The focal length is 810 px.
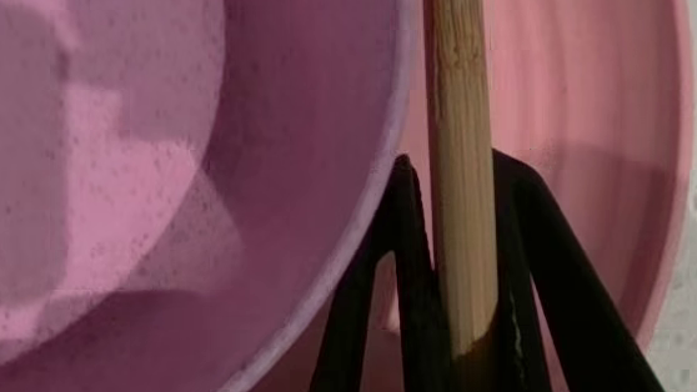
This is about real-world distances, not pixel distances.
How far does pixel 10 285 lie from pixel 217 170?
0.123 feet

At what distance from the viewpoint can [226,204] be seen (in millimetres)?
132

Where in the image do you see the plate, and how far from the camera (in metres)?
[606, 20], 0.148 metres

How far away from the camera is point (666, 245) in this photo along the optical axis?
5.30 inches

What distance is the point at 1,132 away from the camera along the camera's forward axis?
0.13m

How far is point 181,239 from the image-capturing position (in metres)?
0.13

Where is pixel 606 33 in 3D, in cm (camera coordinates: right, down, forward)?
(4.7, -3.0, 14.8)

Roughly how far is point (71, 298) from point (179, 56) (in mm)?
44

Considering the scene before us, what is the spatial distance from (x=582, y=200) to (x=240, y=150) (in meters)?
0.06

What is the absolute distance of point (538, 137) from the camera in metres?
0.15

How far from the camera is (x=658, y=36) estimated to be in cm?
14.2

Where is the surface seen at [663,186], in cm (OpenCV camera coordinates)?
(5.4, -0.2, 13.8)

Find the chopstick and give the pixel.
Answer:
(455,45)

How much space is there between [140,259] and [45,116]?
28 millimetres

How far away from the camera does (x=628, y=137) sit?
0.14m

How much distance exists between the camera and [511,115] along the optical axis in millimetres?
152
